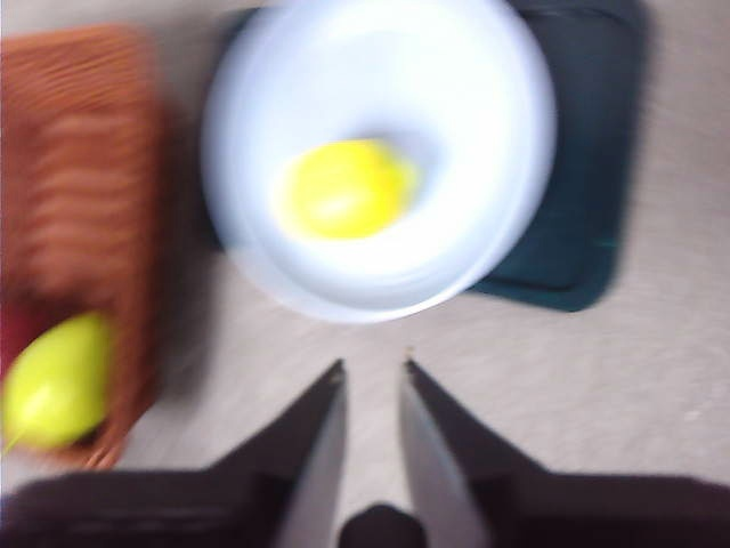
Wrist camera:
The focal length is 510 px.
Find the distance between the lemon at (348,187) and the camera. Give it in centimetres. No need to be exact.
~26 cm
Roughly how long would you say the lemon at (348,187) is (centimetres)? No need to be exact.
~7 cm
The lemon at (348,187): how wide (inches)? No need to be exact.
~2 in
